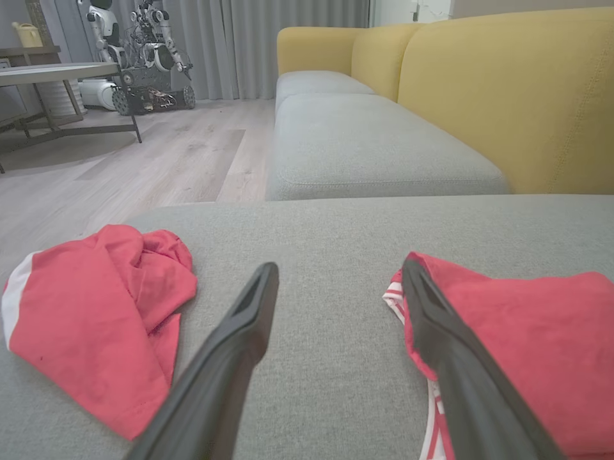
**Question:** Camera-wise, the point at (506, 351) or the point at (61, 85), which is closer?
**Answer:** The point at (506, 351)

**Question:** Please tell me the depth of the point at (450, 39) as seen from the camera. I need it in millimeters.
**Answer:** About 1037 mm

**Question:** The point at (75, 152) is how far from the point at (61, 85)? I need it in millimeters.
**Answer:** About 1050 mm

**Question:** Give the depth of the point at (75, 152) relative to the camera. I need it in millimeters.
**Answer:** About 1974 mm

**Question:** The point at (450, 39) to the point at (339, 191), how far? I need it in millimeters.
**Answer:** About 806 mm

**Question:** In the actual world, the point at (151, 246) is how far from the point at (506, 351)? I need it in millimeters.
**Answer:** About 342 mm

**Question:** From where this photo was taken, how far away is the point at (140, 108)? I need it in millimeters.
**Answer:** About 2885 mm

